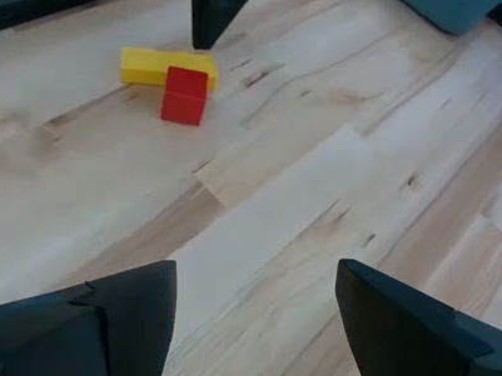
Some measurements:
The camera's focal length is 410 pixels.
Along where the gripper points, the separation between its tips and the red cube located at (187, 81) is 21.5 cm.
In the plane at right angles to the fingers, the tool must move to align with the yellow block located at (145, 61) by 6.9 cm to the left and 5.6 cm up.
Measured sideways from the fingers, the position of the red cube located at (187, 81) is 3.5 cm to the left.
Measured along the approach axis, the fingertips are short of the yellow block located at (145, 61) by 23.6 cm.
